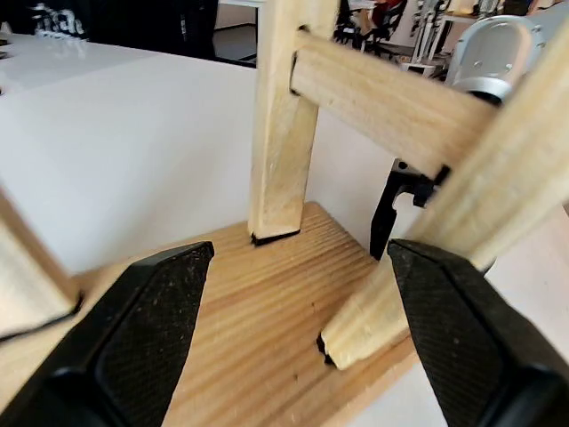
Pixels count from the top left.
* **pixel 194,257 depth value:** 9 centimeters
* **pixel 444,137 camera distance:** 9 centimeters
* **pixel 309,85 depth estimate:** 14 centimeters
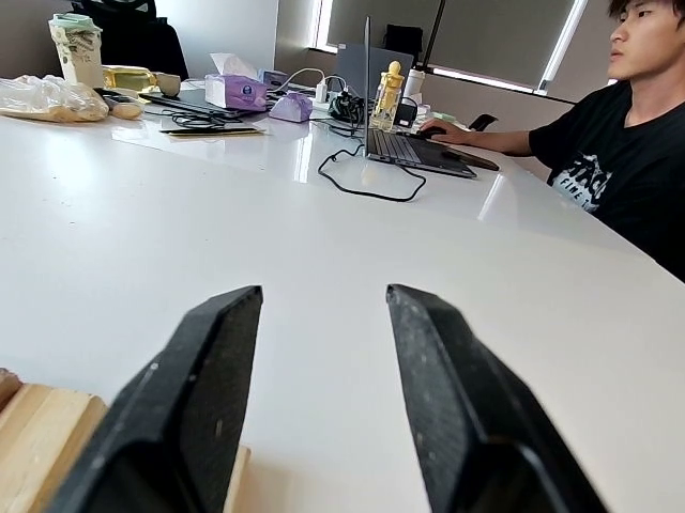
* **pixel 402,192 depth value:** 49 centimeters
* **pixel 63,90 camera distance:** 50 centimeters
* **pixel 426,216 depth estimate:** 42 centimeters
